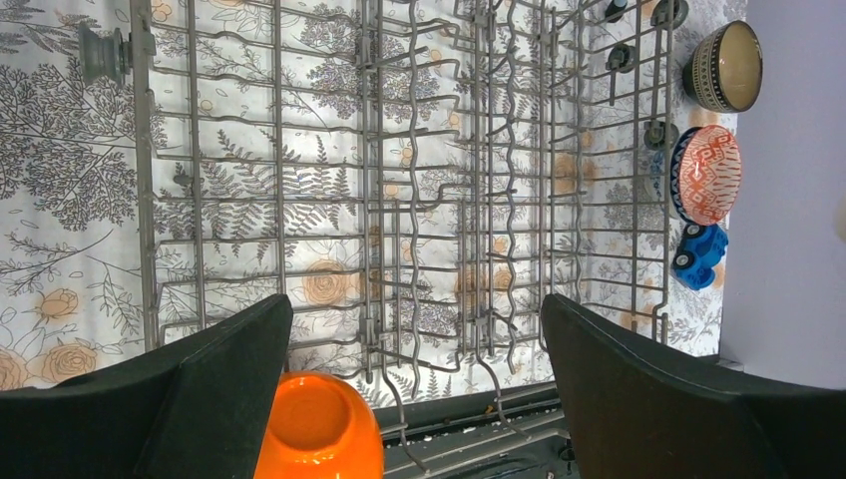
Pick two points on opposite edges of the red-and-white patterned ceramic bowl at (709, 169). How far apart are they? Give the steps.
True size ≈ 12.0 cm
Opposite edges: (707, 225), (713, 124)
Size in the image = √((713 - 707)² + (225 - 124)²) = 101 px
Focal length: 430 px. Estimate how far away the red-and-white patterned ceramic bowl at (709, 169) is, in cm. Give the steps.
Distance = focal length · true size / size in the image = 430 · 12.0 / 101 = 51.1 cm
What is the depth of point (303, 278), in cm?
34.5
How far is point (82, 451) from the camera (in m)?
0.058
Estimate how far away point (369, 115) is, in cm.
36.5
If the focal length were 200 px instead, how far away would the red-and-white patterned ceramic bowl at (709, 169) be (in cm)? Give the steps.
Distance = focal length · true size / size in the image = 200 · 12.0 / 101 = 23.8 cm
